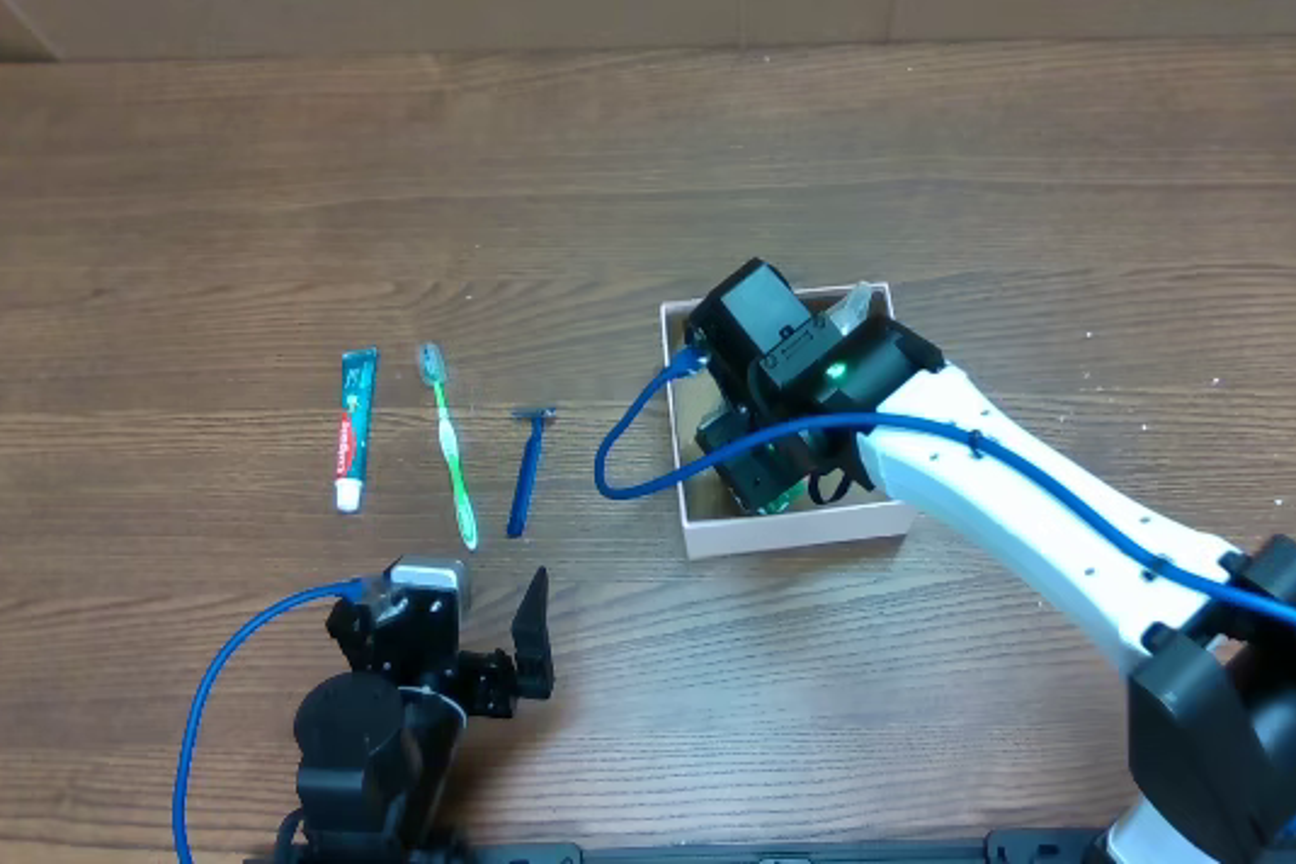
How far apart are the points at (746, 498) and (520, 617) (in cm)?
16.6
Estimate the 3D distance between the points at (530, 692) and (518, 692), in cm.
0.9
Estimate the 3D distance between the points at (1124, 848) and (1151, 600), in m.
0.28
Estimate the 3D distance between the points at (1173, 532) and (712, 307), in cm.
29.0
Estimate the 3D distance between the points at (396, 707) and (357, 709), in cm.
2.0
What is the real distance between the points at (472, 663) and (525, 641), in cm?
3.8
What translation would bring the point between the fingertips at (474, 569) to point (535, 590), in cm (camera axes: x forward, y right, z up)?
-3.8, 5.0, -1.0
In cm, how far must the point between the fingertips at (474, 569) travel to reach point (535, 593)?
6.6
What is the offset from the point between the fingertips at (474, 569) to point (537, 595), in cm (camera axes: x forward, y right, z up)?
-4.0, 5.2, -1.3
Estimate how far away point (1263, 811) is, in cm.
45.6
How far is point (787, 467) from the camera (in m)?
0.71
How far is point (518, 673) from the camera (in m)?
0.73
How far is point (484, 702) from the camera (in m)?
0.72
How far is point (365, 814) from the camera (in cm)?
58.3
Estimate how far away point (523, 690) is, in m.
0.75
